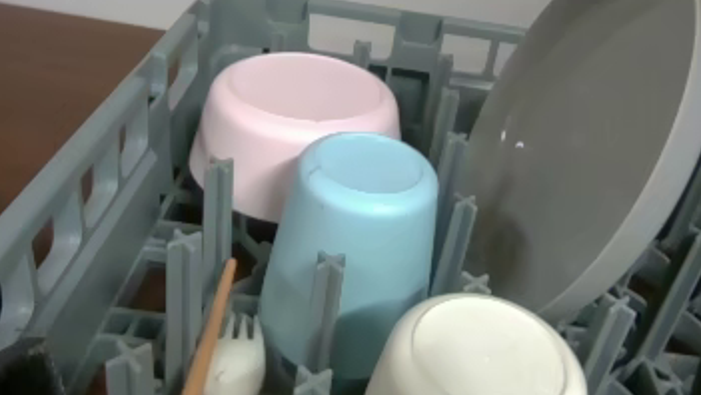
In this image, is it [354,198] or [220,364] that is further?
[220,364]

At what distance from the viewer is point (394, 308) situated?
0.851 ft

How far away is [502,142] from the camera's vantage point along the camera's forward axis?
0.363 m

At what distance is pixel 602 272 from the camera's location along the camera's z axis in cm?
22.2

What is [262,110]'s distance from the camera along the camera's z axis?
0.313 meters

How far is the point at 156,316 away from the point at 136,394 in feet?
0.372

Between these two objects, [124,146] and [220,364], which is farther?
[124,146]

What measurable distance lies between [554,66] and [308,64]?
0.132m

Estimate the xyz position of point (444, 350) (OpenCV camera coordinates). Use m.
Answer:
(0.026, 0.042, 0.183)

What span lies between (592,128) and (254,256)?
0.176 metres

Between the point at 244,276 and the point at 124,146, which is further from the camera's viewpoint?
the point at 244,276

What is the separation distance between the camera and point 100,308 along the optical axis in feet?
0.969

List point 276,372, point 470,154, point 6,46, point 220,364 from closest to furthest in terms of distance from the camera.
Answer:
point 220,364 < point 276,372 < point 470,154 < point 6,46

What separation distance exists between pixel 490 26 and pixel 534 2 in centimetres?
14.5

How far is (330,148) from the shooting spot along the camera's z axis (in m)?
0.262

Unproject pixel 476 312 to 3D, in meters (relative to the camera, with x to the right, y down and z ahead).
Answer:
(0.038, 0.034, 0.197)

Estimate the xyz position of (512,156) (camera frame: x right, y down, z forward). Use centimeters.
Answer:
(8.8, -2.3, 35.0)

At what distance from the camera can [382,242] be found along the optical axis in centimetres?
24.3

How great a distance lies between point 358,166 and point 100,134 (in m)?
0.109

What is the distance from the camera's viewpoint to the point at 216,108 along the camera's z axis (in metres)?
0.316

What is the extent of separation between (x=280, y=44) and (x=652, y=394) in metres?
0.312

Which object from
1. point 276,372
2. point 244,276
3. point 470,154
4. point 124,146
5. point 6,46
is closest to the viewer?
point 276,372

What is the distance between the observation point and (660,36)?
0.247m
